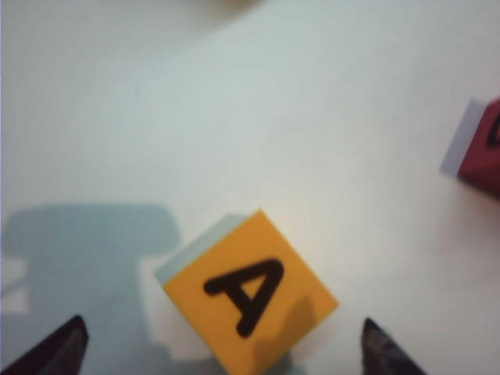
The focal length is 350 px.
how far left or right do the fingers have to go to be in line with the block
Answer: Something like 6mm to the right.
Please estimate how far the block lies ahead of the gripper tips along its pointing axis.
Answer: 34mm in the pointing direction.
